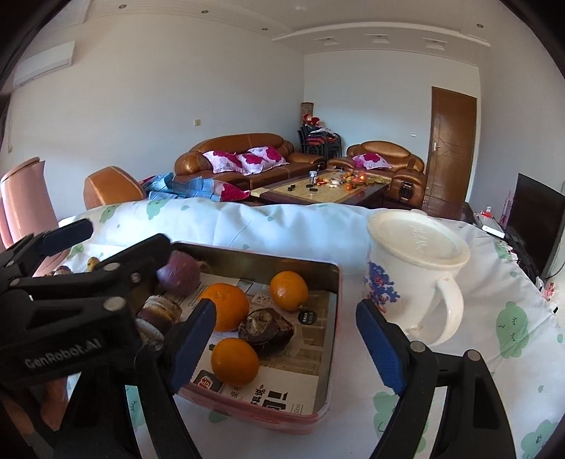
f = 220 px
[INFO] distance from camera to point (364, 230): 27 cm
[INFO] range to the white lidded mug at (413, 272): 14 cm
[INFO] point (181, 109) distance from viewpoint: 217 cm
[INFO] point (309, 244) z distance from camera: 27 cm
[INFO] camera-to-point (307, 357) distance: 17 cm
